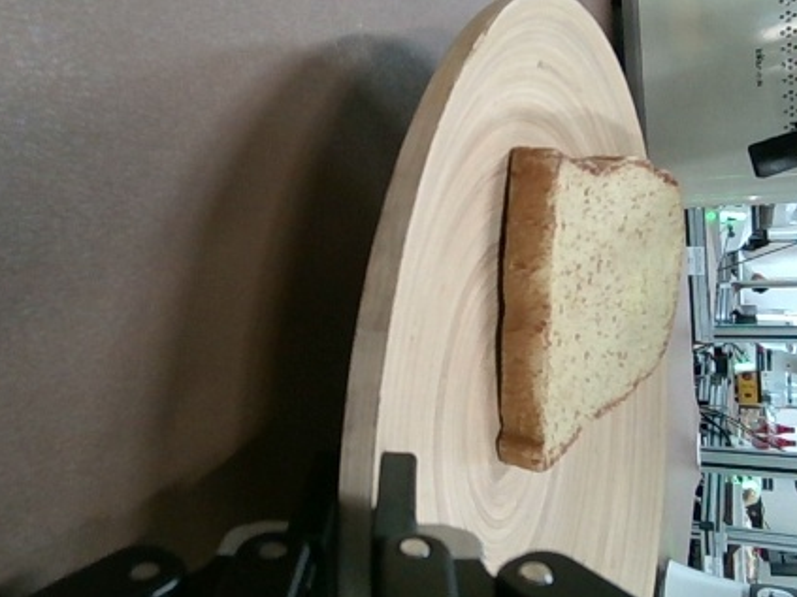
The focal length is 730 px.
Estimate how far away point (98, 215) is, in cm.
13.1
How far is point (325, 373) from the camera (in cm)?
19.7
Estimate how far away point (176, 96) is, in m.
0.15
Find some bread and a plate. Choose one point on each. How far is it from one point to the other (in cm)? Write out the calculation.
Bread: pixel (590, 298), depth ≈ 27.2 cm
Plate: pixel (449, 313), depth ≈ 22.6 cm
Gap in the image plane ≈ 5.5 cm
Depth gap = 27.2 - 22.6 = 4.6 cm
Straight-line distance = √(gap in the image plane² + depth gap²) = √(5.5² + 4.6²) = 7.2 cm
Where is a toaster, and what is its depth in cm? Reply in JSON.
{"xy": [733, 68], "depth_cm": 63.9}
